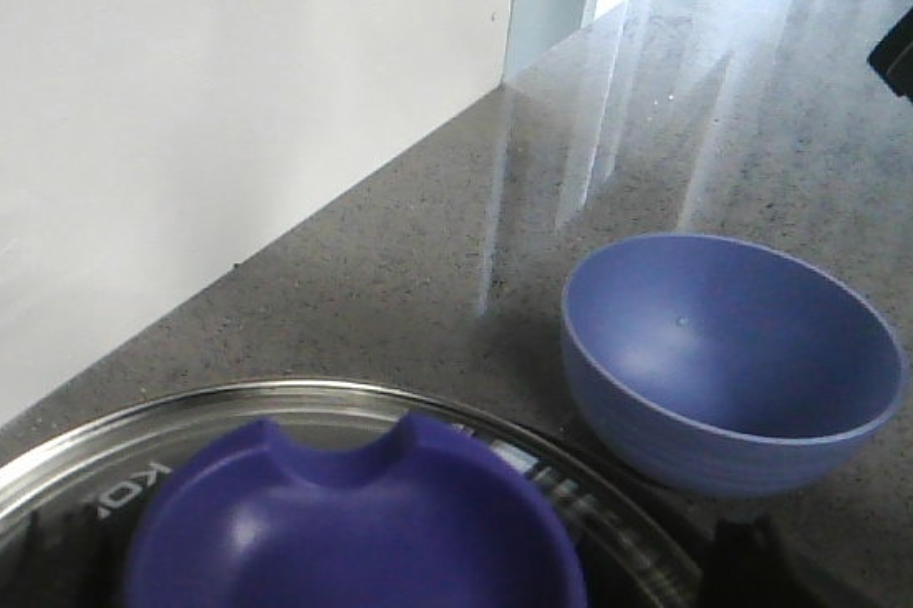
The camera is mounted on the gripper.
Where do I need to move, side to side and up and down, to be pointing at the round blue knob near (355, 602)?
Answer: Depth aside, aligning with the round blue knob near (355, 602) needs a move of 8 mm left and 3 mm down.
